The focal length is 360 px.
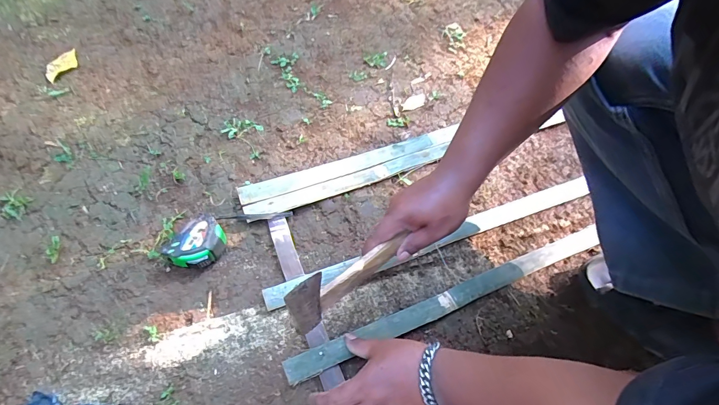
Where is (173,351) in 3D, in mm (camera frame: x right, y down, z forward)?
(-246, 196, 459)

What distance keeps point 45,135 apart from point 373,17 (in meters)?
0.747

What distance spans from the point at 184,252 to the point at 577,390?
0.470m

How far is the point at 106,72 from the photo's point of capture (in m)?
0.745

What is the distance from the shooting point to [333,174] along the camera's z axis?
2.045ft

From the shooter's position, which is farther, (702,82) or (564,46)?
(564,46)

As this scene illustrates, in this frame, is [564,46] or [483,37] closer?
[564,46]

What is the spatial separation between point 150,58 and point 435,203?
2.396 feet

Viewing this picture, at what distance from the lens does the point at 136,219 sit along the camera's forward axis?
0.559 meters

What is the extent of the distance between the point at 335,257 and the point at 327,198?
10.4cm

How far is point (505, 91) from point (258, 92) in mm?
516

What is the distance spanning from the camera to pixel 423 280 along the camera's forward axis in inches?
21.47

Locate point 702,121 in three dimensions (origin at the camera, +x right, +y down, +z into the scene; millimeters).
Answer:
(225, -53, 258)

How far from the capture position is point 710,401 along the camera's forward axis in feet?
0.528

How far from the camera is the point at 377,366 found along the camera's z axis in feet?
1.281

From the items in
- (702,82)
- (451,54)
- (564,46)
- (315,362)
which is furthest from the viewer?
(451,54)

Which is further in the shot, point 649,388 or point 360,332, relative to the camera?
point 360,332

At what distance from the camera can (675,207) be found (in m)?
0.404

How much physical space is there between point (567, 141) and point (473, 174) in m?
0.428

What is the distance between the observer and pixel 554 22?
1.167ft

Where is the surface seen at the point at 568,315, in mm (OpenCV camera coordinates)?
(297, 164, 539)

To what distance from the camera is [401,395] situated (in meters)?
0.379

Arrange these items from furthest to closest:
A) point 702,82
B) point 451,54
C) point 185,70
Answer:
point 451,54 → point 185,70 → point 702,82
